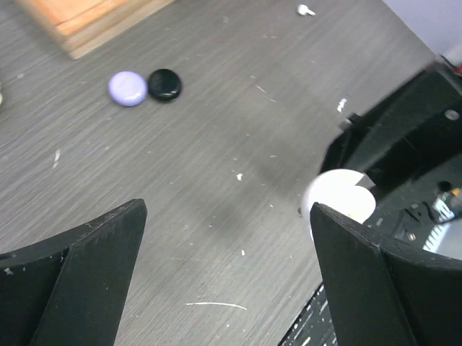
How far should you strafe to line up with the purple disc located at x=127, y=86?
13.9 centimetres left
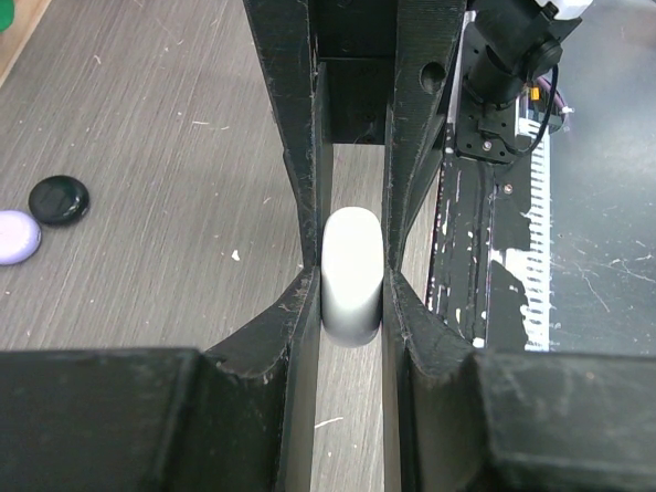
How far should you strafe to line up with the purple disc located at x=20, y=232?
29.1 centimetres left
